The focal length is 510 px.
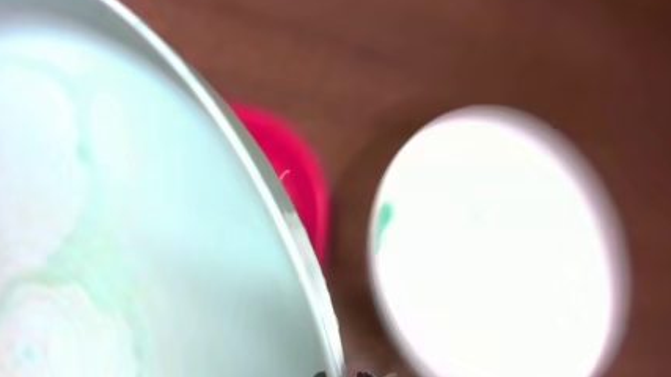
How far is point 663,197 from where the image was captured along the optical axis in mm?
440

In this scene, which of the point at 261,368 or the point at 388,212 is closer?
the point at 261,368

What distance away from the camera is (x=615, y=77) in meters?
0.454

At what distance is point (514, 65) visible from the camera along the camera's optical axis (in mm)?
400

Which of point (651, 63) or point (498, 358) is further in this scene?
point (651, 63)

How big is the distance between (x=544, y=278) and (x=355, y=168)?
15.5cm

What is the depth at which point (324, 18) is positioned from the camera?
1.098 feet

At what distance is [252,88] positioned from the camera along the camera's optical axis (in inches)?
11.74

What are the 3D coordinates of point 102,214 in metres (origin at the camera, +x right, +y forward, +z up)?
(-0.050, 0.109, -0.006)

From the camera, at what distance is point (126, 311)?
4.44 inches

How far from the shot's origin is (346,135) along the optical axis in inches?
12.46

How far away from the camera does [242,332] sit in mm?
103

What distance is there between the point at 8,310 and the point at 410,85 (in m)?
0.281

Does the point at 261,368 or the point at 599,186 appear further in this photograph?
the point at 599,186

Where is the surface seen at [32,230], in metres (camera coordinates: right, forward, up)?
(-0.069, 0.115, -0.009)

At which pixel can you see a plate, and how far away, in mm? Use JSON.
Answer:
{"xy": [52, 242], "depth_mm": 115}

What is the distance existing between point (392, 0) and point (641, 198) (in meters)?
0.269

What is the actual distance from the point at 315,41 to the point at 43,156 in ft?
0.777
